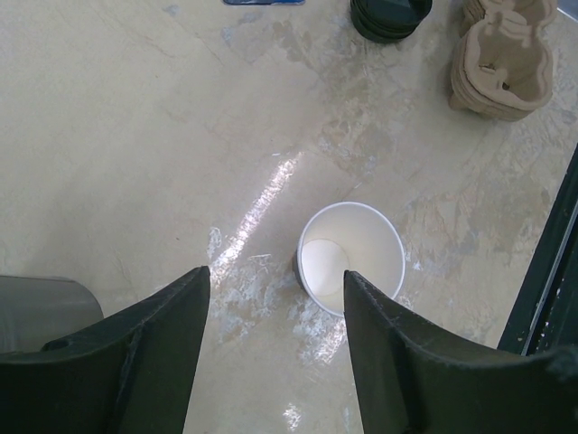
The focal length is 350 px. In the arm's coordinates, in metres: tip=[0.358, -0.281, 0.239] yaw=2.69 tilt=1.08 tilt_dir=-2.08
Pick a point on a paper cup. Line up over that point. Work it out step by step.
Paper cup: pixel (348, 235)
Where the gripper would land: (261, 294)
Offset right in the picture ≈ 0.083 m
Offset up in the picture ≈ 0.056 m
Picture right, in the arm's axes = (cos(yaw), sin(yaw)) = (cos(2.69), sin(2.69)) = (-0.900, 0.436)
Picture up, in the arm's axes = (-sin(yaw), cos(yaw)) = (-0.436, -0.900)
Move = offset right · picture right + offset up · picture up = 0.083 · (-0.900, 0.436) + 0.056 · (-0.436, -0.900) = (-0.099, -0.014) m
Goal = tip + move = (0.358, -0.281) + (-0.099, -0.014) = (0.259, -0.295) m
Length of the move = √((-0.099)² + (-0.014)²) = 0.100 m
Lined up before moving (within 0.02 m)? 0.100 ≥ 0.02, so no
